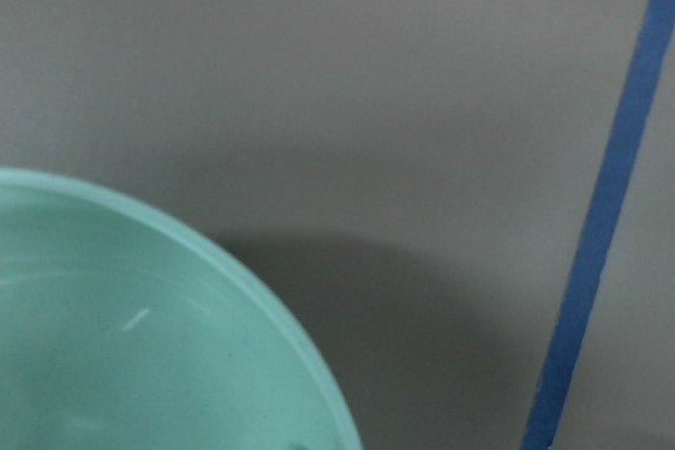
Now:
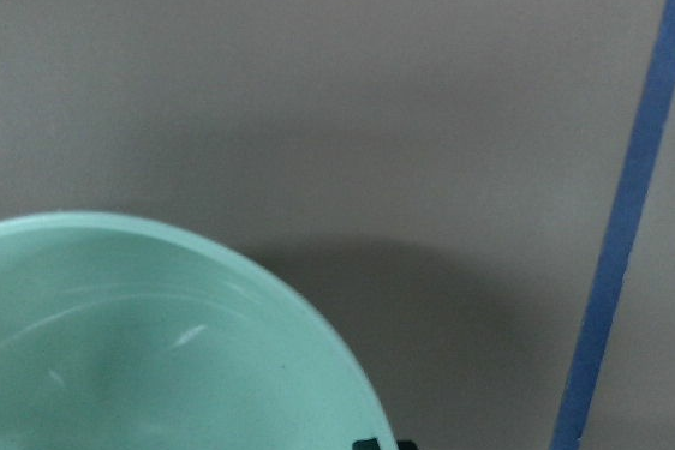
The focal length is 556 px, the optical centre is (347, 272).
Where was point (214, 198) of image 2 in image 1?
[170, 168]
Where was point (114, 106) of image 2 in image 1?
[69, 64]
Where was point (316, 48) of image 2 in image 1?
[288, 16]
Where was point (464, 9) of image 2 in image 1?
out of view
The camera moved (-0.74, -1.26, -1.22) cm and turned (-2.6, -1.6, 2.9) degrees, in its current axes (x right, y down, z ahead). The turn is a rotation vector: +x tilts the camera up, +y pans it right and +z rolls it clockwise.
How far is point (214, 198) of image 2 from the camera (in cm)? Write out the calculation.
In image 1: (170, 168)
Lens distortion: small
Corrected for the turn = (170, 168) rotated by (2.6, 1.6, -2.9) degrees = (180, 151)
Parallax in y = 151 − 198 = -47 px
Pixels from centre = 151 − 272 = -121 px
Depth = (focal length × move down − pixels from centre × move ahead) ÷ parallax = (556 × (-1.26) − (-121) × (-1.22)) ÷ (-47) = (-700.56 − 147.62) ÷ (-47) = -848.18 ÷ (-47) = 18.0 cm
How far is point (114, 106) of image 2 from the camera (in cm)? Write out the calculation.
In image 1: (69, 64)
Lens distortion: small
Corrected for the turn = (69, 64) rotated by (2.6, 1.6, -2.9) degrees = (73, 52)
Parallax in y = 52 − 106 = -54 px
Pixels from centre = 52 − 272 = -220 px
Depth = (focal length × move down − pixels from centre × move ahead) ÷ parallax = (556 × (-1.26) − (-220) × (-1.22)) ÷ (-54) = (-700.56 − 268.4) ÷ (-54) = -968.96 ÷ (-54) = 17.9 cm
